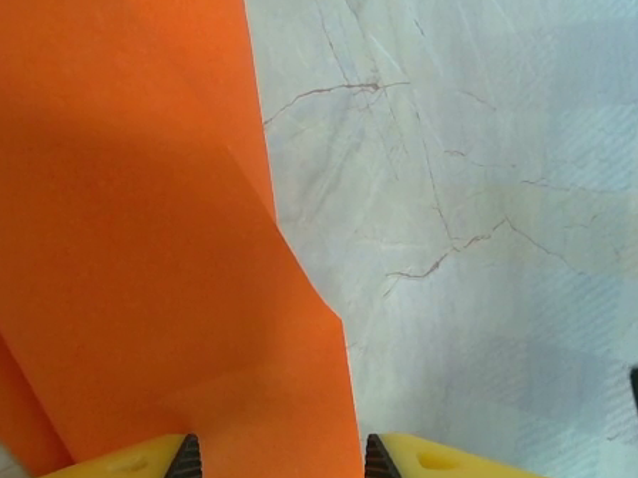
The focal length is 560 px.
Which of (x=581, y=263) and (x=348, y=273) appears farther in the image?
(x=581, y=263)

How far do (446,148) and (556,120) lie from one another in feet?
0.270

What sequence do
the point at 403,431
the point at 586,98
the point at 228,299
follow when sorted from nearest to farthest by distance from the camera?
the point at 228,299 → the point at 403,431 → the point at 586,98

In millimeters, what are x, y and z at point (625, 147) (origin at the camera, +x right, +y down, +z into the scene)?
(152, -45, 288)

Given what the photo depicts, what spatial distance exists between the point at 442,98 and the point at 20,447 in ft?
0.408

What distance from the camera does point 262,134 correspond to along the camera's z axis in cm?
10.0

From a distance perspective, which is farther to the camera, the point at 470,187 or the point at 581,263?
the point at 581,263

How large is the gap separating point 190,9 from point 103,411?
62mm

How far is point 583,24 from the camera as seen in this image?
22.5cm

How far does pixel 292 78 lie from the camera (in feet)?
0.350

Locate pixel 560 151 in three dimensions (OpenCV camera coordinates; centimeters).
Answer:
(9.1, -3.3, 21.9)

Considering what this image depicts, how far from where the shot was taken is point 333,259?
12.2 centimetres

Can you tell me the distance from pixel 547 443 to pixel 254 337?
0.197 m

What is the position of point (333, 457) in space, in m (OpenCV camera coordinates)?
(0.003, 0.047, 0.121)

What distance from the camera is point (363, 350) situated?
5.27 inches

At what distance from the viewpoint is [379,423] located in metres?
0.142

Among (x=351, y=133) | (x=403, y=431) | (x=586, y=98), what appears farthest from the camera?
(x=586, y=98)

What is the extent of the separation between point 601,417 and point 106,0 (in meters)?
0.327

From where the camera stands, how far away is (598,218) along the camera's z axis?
26.6 centimetres

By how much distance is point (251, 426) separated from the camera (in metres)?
0.101

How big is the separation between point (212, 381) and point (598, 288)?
23.9cm

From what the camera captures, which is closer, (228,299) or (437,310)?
(228,299)

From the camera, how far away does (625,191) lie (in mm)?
297
